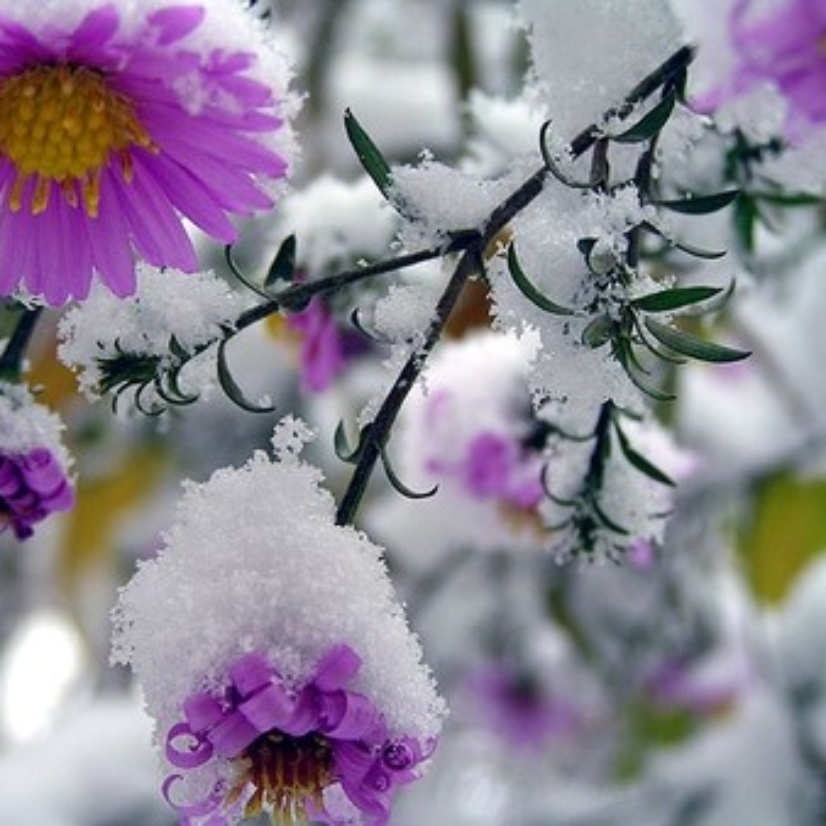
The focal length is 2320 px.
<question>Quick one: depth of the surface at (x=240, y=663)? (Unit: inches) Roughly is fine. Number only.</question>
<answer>6</answer>
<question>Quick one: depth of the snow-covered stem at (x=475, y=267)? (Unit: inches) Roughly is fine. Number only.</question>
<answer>7</answer>
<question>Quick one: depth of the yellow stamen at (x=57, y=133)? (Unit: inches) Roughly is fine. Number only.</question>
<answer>7</answer>
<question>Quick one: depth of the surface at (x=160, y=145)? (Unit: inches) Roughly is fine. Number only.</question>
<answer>7</answer>
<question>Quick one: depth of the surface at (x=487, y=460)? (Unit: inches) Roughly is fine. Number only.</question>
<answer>9</answer>
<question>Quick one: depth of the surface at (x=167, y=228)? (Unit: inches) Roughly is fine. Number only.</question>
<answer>7</answer>
